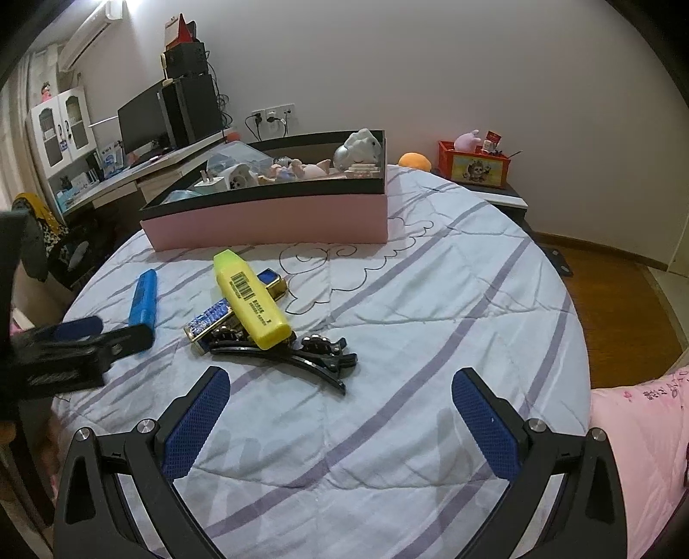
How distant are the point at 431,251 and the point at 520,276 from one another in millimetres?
77

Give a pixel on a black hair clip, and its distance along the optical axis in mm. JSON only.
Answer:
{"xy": [297, 355], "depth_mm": 139}

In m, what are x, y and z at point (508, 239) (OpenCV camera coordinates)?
(0.157, -0.051, 0.206)

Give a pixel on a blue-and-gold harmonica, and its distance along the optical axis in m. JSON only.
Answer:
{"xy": [211, 316], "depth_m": 0.162}

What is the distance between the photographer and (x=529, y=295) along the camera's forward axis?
157 mm

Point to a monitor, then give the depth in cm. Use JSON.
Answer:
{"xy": [142, 125], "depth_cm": 101.4}

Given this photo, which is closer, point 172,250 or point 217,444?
point 217,444

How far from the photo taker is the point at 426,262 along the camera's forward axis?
19.3cm

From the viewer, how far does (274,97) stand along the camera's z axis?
105.5cm

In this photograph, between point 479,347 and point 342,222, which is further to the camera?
point 342,222

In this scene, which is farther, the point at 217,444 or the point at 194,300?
the point at 194,300

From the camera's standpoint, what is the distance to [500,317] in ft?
0.484

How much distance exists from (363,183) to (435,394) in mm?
155

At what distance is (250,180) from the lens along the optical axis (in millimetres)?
304

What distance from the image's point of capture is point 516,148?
100.3 centimetres

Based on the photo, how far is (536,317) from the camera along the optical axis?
143mm

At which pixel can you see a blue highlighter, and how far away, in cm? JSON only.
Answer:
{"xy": [143, 299], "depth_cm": 17.8}

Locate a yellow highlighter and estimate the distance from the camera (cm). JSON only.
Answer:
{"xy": [252, 299], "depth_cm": 15.1}

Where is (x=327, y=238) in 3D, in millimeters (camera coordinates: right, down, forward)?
(-10, -49, 226)

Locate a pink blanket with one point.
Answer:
(642,434)

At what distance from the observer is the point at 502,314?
14.9cm

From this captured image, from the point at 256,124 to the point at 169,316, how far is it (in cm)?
138.7

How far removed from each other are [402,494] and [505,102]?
1.514 metres
